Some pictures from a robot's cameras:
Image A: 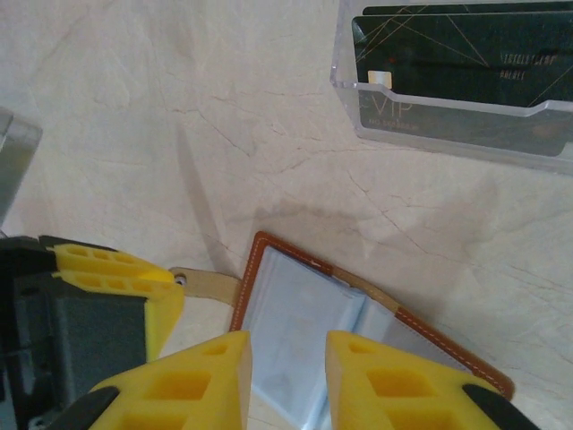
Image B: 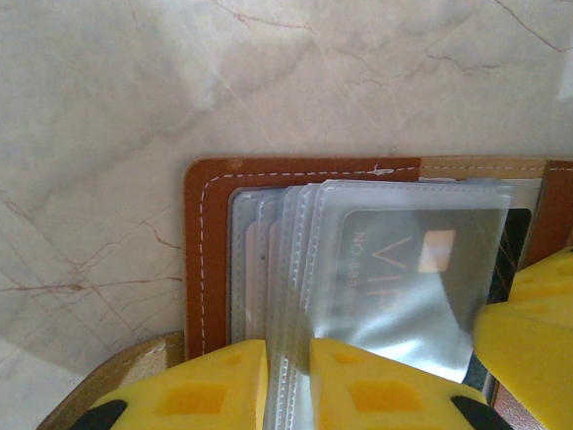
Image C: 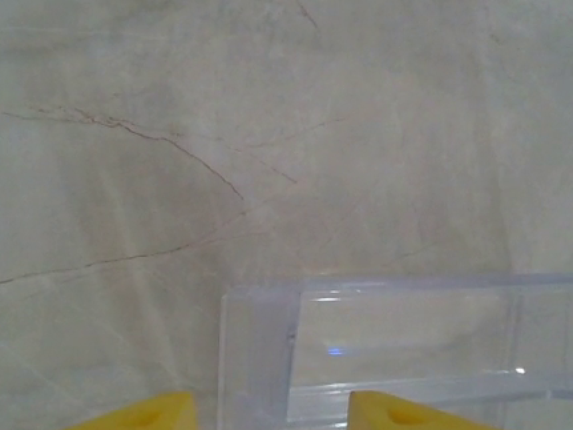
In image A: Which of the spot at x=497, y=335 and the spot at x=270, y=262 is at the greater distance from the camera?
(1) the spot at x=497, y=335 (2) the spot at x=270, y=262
(2)
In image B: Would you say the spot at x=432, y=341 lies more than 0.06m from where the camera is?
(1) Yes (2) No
(1)
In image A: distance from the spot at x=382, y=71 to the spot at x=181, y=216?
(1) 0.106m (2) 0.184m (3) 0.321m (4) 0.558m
(2)
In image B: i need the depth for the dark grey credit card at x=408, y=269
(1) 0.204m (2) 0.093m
(2)
